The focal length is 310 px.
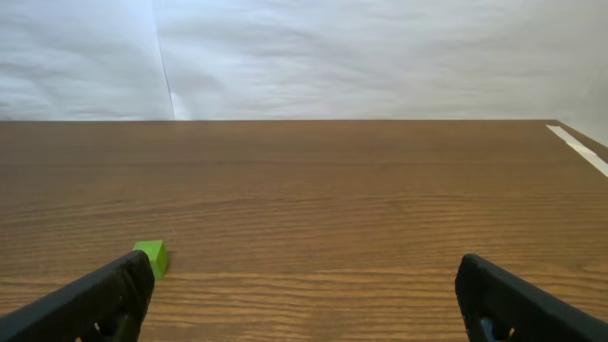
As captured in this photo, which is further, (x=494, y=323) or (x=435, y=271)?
(x=435, y=271)

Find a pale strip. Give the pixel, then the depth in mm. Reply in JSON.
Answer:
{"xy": [577, 145], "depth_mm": 550}

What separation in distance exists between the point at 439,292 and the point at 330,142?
31.2 centimetres

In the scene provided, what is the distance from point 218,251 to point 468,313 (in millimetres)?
281

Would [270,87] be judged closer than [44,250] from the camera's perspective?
No

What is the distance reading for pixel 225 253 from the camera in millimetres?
329

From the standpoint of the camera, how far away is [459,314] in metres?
0.27

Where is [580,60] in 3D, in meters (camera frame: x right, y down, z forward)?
(0.529, -0.217, 0.587)

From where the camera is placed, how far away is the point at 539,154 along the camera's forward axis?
521 mm

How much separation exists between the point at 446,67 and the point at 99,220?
617mm

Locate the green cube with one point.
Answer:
(153,256)

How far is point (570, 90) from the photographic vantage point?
61.9 cm

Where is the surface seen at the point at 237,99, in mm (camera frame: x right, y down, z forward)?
(-127, -146, 606)

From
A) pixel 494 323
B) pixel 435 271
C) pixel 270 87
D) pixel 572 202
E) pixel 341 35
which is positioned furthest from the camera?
pixel 270 87

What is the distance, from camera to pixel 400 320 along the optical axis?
0.27m

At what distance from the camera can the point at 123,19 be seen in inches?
20.64

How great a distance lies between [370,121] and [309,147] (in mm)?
170

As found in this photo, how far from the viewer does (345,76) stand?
1.932ft

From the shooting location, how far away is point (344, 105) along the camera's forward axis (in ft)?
2.04
